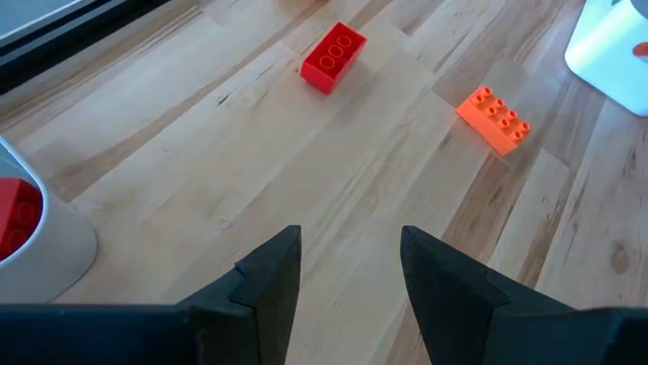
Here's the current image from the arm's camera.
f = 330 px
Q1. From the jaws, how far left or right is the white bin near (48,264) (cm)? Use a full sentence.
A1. Lining my fingers up with the white bin near (48,264) takes a sideways move of 14.2cm left.

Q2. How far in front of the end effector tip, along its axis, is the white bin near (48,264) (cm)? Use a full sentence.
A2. For the fingertips to be even with the white bin near (48,264), the arm must advance 3.5cm.

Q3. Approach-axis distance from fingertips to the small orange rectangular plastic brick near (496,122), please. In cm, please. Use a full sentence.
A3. The fingertips would come level with the small orange rectangular plastic brick near (496,122) after a forward move of 21.1cm.

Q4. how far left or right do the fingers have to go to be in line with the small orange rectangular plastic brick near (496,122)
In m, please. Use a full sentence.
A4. Laterally, the small orange rectangular plastic brick near (496,122) lies away from the gripper tips by 0.148m right.

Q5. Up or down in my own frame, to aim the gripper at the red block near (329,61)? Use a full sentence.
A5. In the end effector's frame, the vertical direction toward the red block near (329,61) is up.

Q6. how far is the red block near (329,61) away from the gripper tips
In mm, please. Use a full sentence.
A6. The gap between the jaw tips and the red block near (329,61) is about 218mm.

